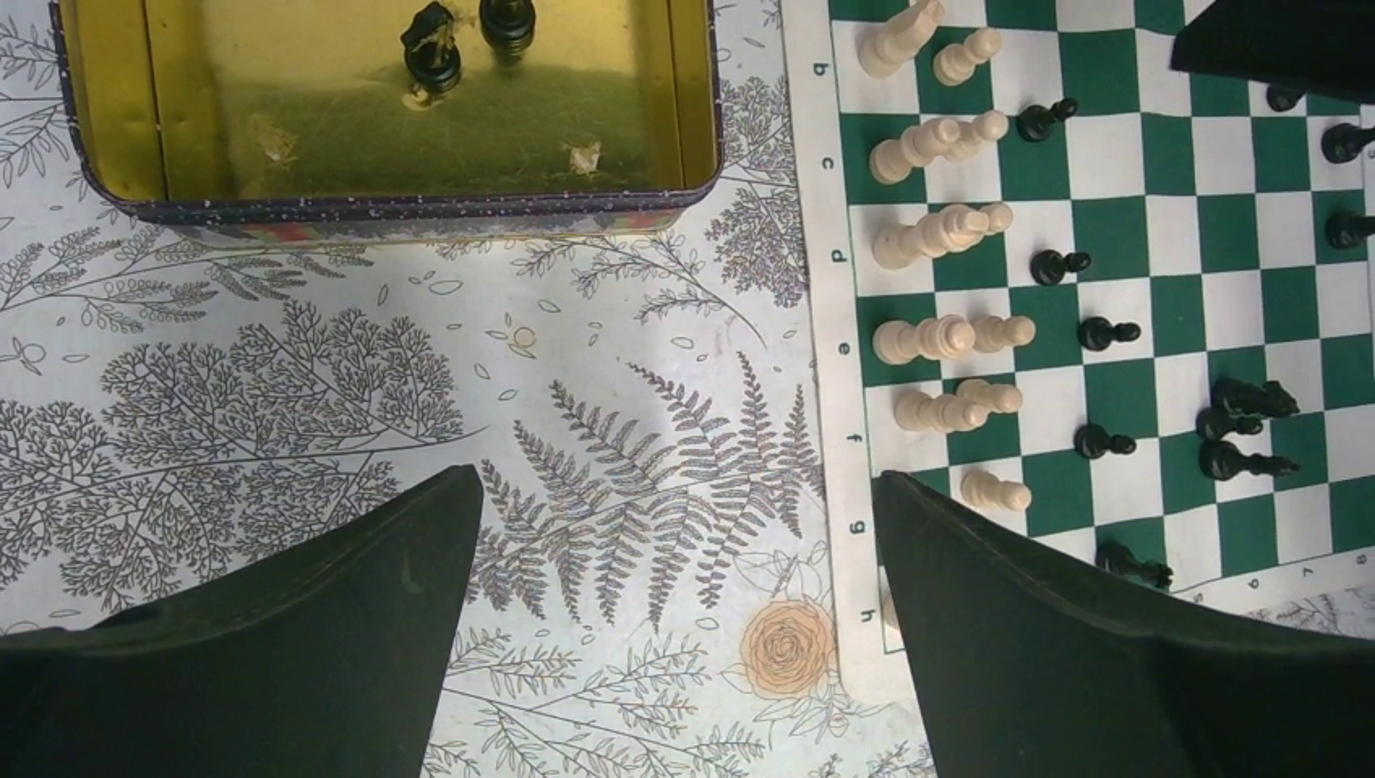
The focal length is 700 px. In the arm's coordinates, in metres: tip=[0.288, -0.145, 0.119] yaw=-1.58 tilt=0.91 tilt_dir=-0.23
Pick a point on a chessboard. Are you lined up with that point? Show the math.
Chessboard: at (1181, 182)
Where the gripper would land if lowered vertically: (603, 450)
Gap right in the picture: about 0.270 m
Gap up in the picture: about 0.121 m
Picture right, in the arm's axes = (cos(yaw), sin(yaw)) = (cos(-1.58), sin(-1.58)) = (-0.009, -1.000)
Picture up, in the arm's axes = (-sin(yaw), cos(yaw)) = (1.000, -0.009)
Move = gap right * picture right + gap up * picture up = 0.270 * (-0.009, -1.000) + 0.121 * (1.000, -0.009) = (0.119, -0.271) m
Target = tip + move = (0.288, -0.145) + (0.119, -0.271) = (0.407, -0.416) m
Distance to move = sqrt(0.119^2 + (-0.271)^2) = 0.296 m
Lined up (within 0.02 m)? 0.296 >= 0.02, so no
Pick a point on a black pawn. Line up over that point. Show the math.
Black pawn: at (1038, 120)
Where the gripper would land if lowered vertically: (603, 450)
Gap right in the picture: about 0.183 m
Gap up in the picture: about 0.138 m
Picture right, in the arm's axes = (cos(yaw), sin(yaw)) = (cos(-1.58), sin(-1.58)) = (-0.009, -1.000)
Picture up, in the arm's axes = (-sin(yaw), cos(yaw)) = (1.000, -0.009)
Move = gap right * picture right + gap up * picture up = 0.183 * (-0.009, -1.000) + 0.138 * (1.000, -0.009) = (0.136, -0.184) m
Target = tip + move = (0.288, -0.145) + (0.136, -0.184) = (0.424, -0.329) m
Distance to move = sqrt(0.136^2 + (-0.184)^2) = 0.229 m
Lined up to begin with (within 0.02 m)? 0.229 >= 0.02, so no
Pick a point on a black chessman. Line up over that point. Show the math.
Black chessman: at (1225, 462)
Where the gripper would land if lowered vertically: (603, 450)
Gap right in the picture: about 0.291 m
Gap up in the picture: about -0.010 m
Picture right, in the arm's axes = (cos(yaw), sin(yaw)) = (cos(-1.58), sin(-1.58)) = (-0.009, -1.000)
Picture up, in the arm's axes = (-sin(yaw), cos(yaw)) = (1.000, -0.009)
Move = gap right * picture right + gap up * picture up = 0.291 * (-0.009, -1.000) + (-0.010) * (1.000, -0.009) = (-0.013, -0.291) m
Target = tip + move = (0.288, -0.145) + (-0.013, -0.291) = (0.275, -0.436) m
Distance to move = sqrt((-0.013)^2 + (-0.291)^2) = 0.291 m
Lined up to begin with (within 0.02 m)? 0.291 >= 0.02, so no
